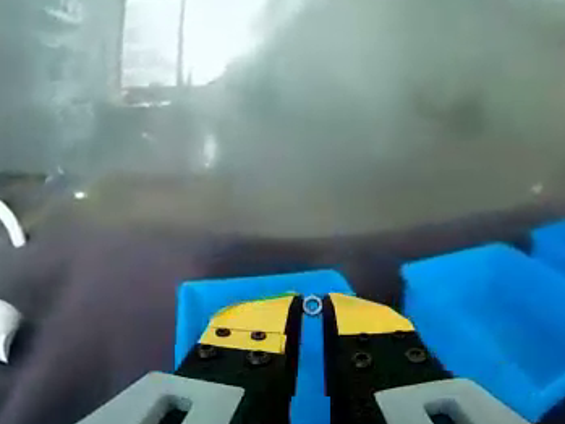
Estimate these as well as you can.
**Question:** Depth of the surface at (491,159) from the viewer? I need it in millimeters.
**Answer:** 473 mm

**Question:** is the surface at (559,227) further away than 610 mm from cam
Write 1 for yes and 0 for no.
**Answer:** 0

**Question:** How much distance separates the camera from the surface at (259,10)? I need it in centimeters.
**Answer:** 34.7 cm

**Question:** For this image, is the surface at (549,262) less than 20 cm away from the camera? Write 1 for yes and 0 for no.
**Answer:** 0

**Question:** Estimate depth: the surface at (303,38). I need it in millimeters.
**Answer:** 366 mm

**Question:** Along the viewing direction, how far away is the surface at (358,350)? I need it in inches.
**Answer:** 3.2 in

